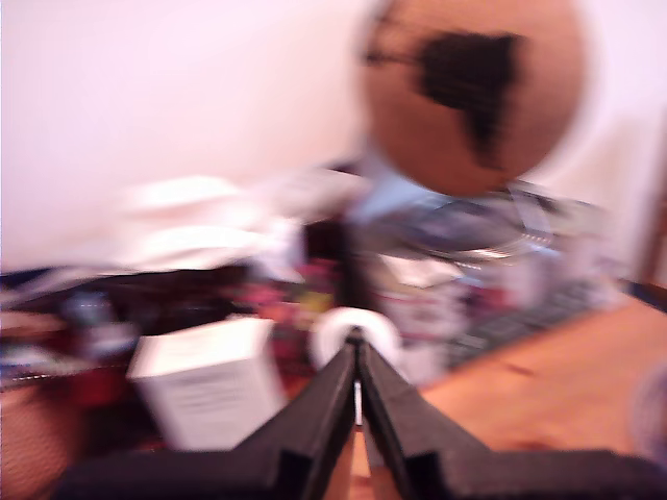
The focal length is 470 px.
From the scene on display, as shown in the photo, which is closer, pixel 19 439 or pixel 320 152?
pixel 19 439

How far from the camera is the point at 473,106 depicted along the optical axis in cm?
41.6

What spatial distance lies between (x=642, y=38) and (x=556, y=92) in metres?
0.398

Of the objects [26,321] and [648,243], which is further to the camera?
[648,243]

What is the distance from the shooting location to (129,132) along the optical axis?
1.800ft

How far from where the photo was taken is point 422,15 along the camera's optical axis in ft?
1.318

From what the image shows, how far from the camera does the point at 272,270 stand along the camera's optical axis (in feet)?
1.672

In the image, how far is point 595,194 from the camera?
2.572 ft

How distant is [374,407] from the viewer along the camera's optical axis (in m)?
0.098

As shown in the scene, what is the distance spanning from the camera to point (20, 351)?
0.470m

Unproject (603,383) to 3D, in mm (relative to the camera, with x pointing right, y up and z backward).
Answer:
(269, -136, -478)

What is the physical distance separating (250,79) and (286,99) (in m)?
0.048

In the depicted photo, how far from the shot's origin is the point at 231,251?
0.474m

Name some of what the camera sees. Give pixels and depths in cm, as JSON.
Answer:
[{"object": "white box", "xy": [213, 392], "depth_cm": 40.8}]

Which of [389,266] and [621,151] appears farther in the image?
[621,151]

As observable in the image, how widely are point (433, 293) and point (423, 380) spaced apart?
10.5 centimetres

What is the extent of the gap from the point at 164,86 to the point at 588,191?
25.93 inches

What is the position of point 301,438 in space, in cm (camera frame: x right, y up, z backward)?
(-0.6, -3.3, -8.3)
